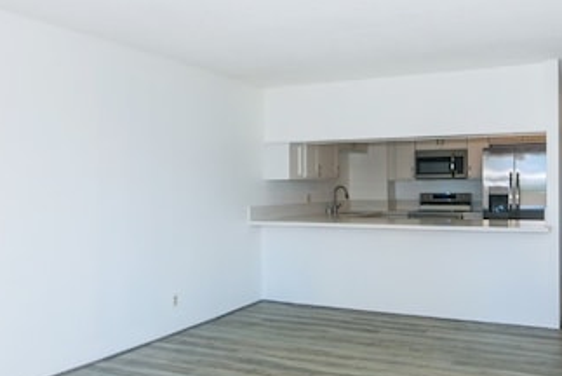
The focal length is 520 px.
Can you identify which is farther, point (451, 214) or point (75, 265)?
point (451, 214)

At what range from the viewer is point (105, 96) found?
13.6ft

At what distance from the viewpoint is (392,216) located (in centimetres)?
637

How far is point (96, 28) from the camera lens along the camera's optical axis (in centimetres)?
381

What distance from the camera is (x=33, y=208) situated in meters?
3.71

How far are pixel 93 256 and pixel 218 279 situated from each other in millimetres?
1472

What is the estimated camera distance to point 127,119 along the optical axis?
4304 millimetres

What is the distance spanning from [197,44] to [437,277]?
3027 millimetres

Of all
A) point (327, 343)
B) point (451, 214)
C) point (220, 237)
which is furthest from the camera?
point (451, 214)

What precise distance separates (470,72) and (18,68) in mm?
3531

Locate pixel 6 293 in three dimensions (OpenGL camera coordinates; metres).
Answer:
(-1.67, -0.65, -3.56)

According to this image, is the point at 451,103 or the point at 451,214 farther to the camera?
the point at 451,214

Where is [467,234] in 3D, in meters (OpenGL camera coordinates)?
(1.78, -0.44, -4.72)

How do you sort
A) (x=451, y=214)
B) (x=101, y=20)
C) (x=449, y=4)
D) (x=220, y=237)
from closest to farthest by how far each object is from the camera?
(x=449, y=4) < (x=101, y=20) < (x=220, y=237) < (x=451, y=214)

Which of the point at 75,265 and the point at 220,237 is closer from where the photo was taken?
the point at 75,265

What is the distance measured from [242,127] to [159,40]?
1639 millimetres

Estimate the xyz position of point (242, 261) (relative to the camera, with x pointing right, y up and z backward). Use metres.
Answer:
(-0.36, -0.78, -5.63)

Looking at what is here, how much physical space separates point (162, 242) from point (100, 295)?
0.68 m

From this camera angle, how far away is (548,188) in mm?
4195

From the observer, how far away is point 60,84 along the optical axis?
384 cm

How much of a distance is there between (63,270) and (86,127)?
101cm

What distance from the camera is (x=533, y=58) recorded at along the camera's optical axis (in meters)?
4.11

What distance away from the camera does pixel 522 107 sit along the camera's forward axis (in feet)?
14.2
